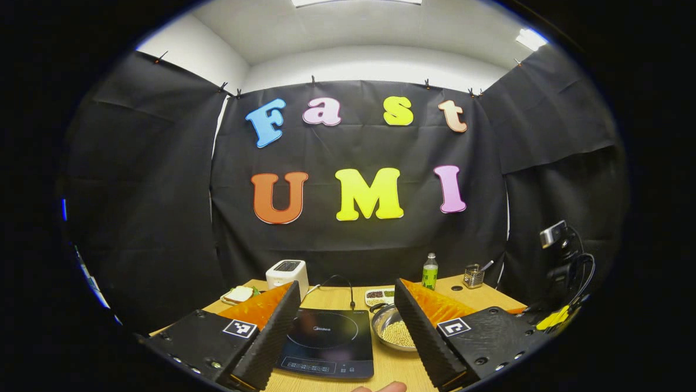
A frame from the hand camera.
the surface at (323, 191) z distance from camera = 930mm
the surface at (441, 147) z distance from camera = 954mm
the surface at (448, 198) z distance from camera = 893mm
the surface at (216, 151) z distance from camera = 936mm
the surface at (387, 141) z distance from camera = 966mm
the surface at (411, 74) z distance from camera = 1216mm
